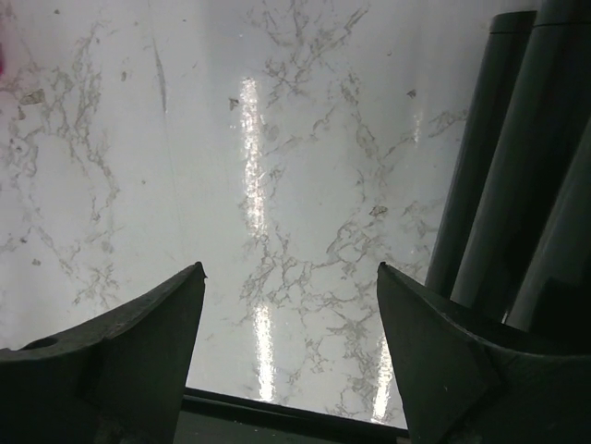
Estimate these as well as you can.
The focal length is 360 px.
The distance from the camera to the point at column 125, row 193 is 30.2 cm.
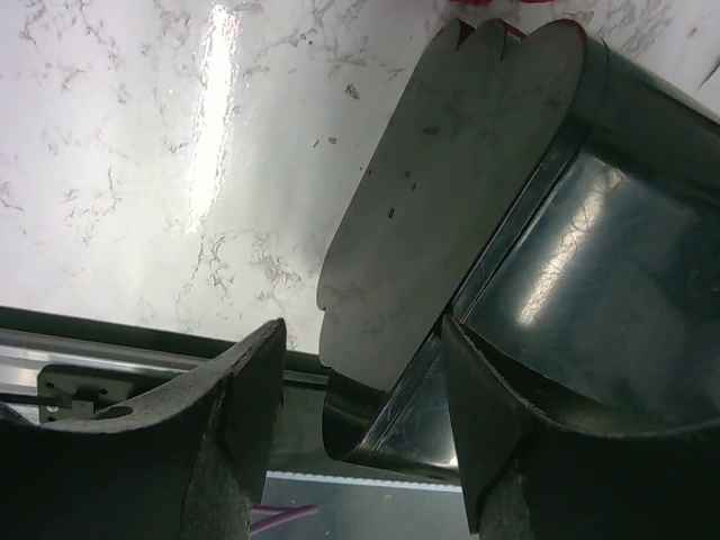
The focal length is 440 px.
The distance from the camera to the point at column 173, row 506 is 6.6 cm.
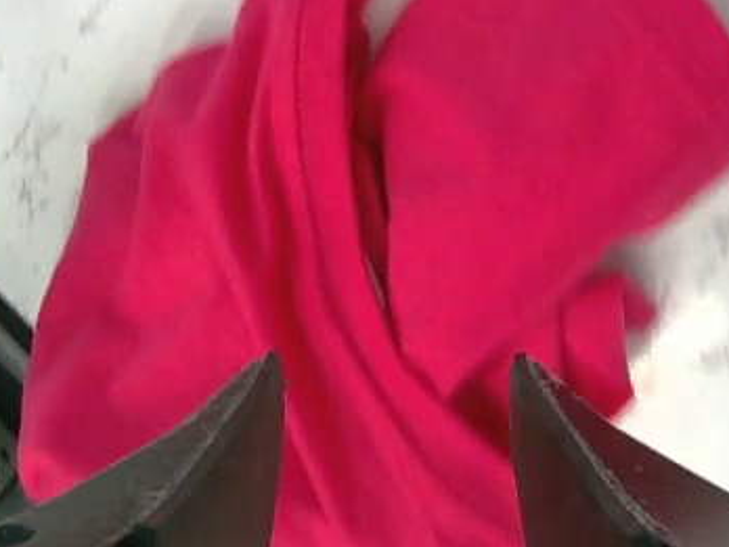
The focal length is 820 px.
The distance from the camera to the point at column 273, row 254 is 26.5 cm.
